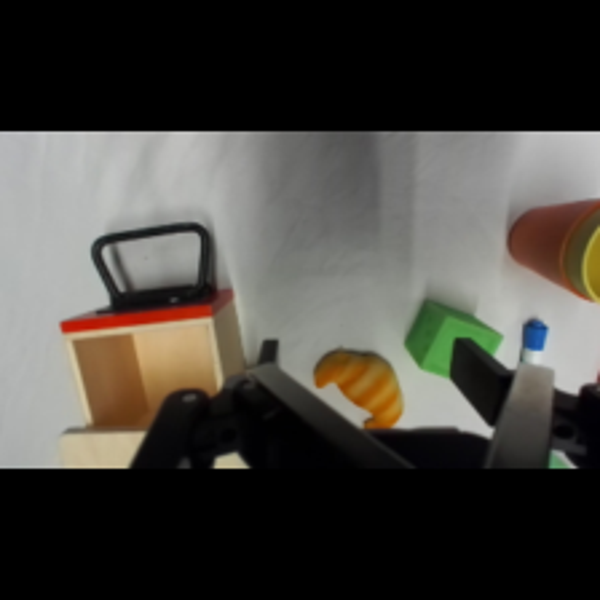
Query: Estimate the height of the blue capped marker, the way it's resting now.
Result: Roughly 1.5 centimetres.
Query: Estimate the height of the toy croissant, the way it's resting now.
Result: Roughly 2.8 centimetres.
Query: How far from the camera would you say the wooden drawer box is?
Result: Roughly 31.7 centimetres.
